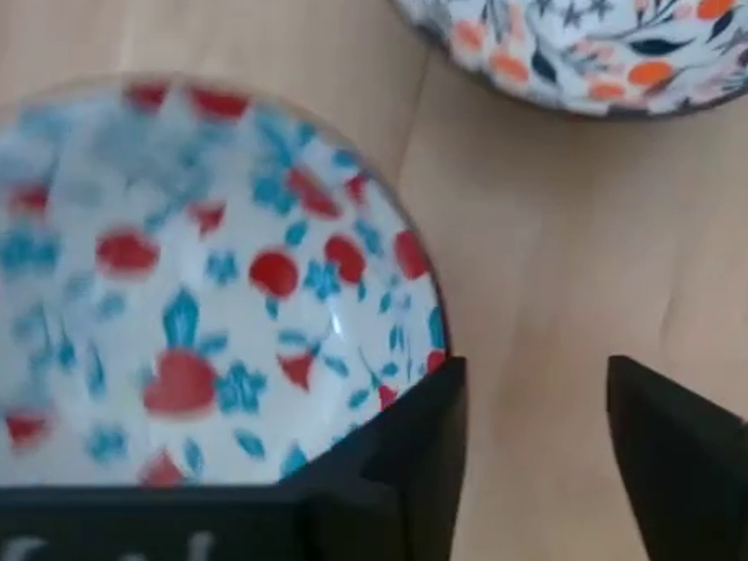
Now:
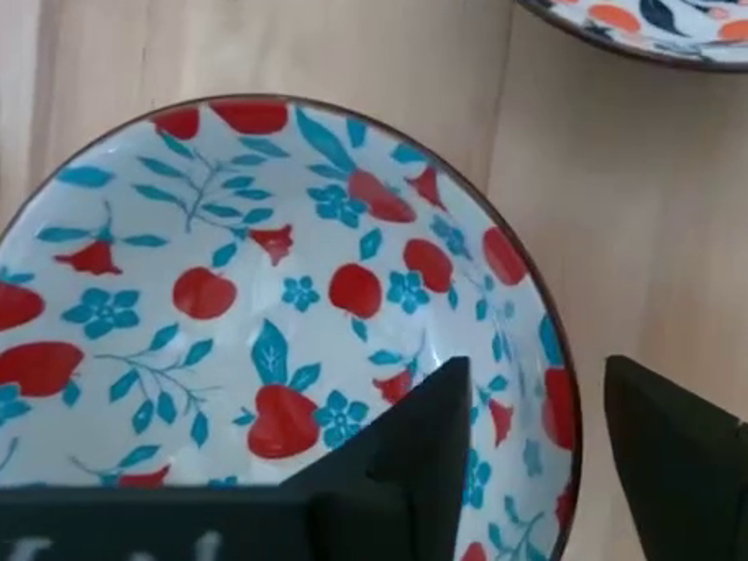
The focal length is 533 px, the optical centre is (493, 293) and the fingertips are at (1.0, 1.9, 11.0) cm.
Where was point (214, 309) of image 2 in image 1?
[133, 272]
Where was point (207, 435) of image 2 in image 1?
[103, 388]
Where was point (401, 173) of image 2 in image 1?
[335, 174]
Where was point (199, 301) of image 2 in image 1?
[120, 263]
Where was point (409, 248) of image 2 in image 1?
[331, 242]
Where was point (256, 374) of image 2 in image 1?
[164, 337]
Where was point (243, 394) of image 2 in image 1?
[146, 353]
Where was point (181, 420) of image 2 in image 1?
[76, 371]
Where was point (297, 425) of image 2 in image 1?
[195, 388]
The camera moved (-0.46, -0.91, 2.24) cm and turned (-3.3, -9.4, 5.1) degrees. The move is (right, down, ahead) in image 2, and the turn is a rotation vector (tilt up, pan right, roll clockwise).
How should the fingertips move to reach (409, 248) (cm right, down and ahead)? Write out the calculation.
Match in image 1: (331, 242)
Lens distortion: small
Without the rotation = (331, 242) rotated by (3.3, 9.4, -5.1) degrees = (417, 224)
Parallax in y = 224 − 248 = -24 px
Pixels from centre = 224 − 293 = -69 px
Depth = (focal length × move down − pixels from centre × move ahead) ÷ parallax = (533 × (-0.91) − (-69) × 2.24) ÷ (-24) = (-485.03 − (-154.56)) ÷ (-24) = -330.47 ÷ (-24) = 13.8 cm
Right of the camera = (x − centre x) × depth ÷ focal length = (409 − 493) × 13.8 ÷ 533 = -2.2 cm
Down from the camera = (y − centre y) × depth ÷ focal length = (248 − 293) × 13.8 ÷ 533 = -1.2 cm
From the fingertips = (right, down, depth) − fingertips = (-2.2, -1.2, 13.8) − (1.0, 1.9, 11.0) = (-3.2, -3.1, 2.8) cm
Between the fingers? no
